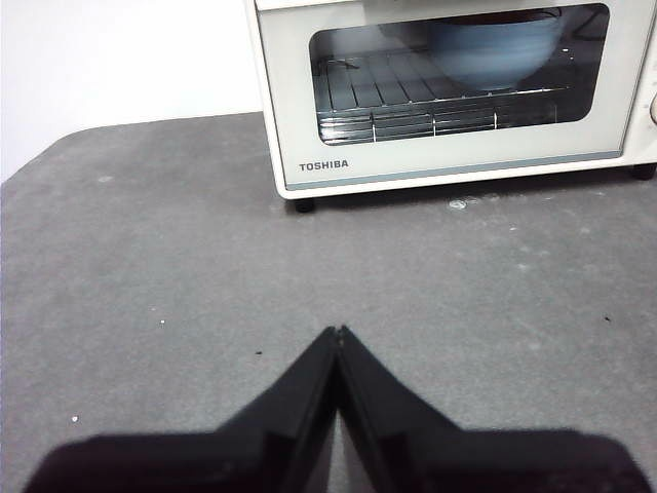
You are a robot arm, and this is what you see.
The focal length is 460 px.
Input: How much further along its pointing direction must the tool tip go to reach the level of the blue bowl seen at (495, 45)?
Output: 27.7 centimetres
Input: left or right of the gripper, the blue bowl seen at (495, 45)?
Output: right
